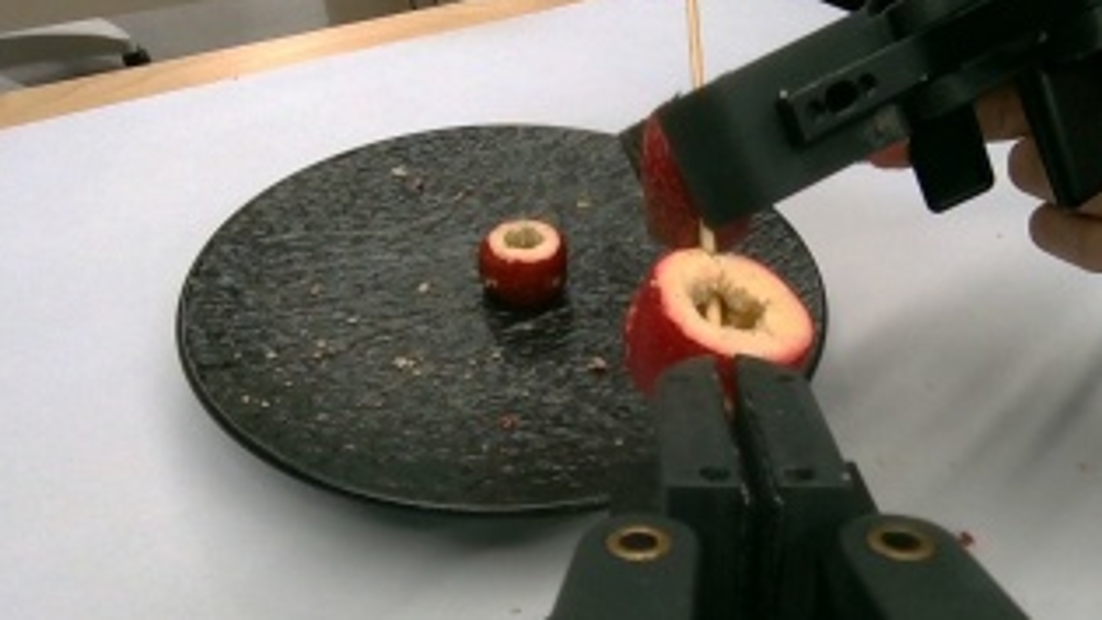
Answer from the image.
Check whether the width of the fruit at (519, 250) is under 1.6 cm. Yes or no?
No.

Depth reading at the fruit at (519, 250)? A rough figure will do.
Approx. 26 cm.

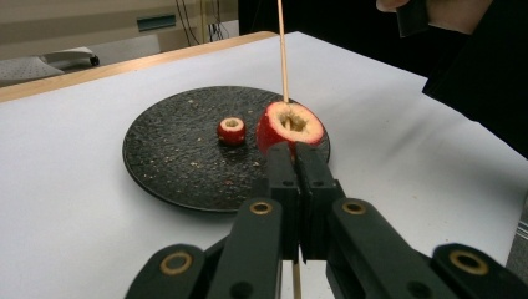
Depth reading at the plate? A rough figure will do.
Approx. 25 cm.

